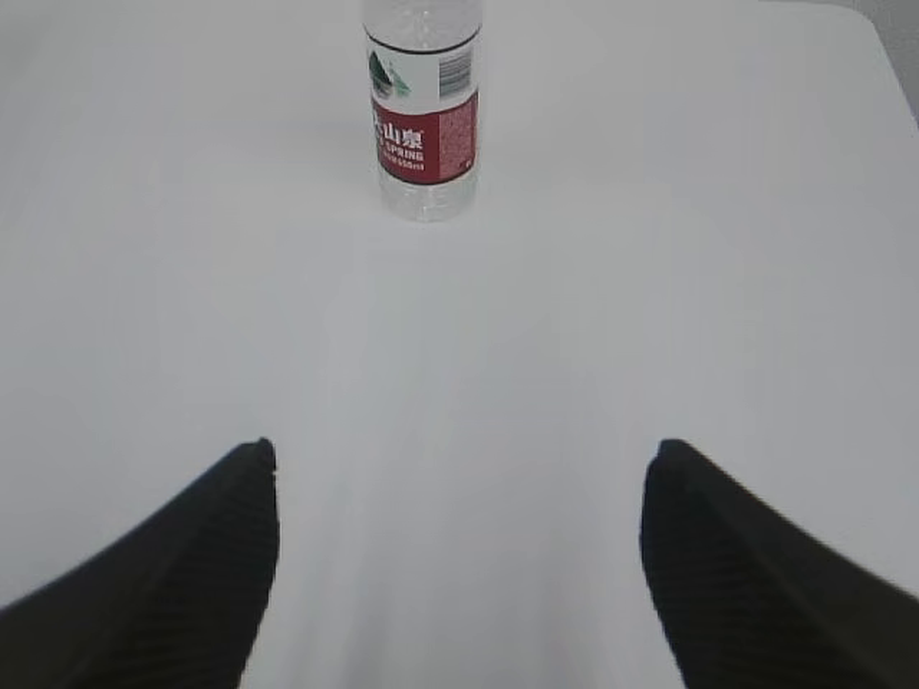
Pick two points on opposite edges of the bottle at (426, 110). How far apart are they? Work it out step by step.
Actual size ~ 5.5 cm
Opposite edges: (374, 110), (477, 110)
Apparent size = 477 - 374 = 103 px
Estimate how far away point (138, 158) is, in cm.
45.0
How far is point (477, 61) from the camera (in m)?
0.35
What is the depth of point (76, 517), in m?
0.31
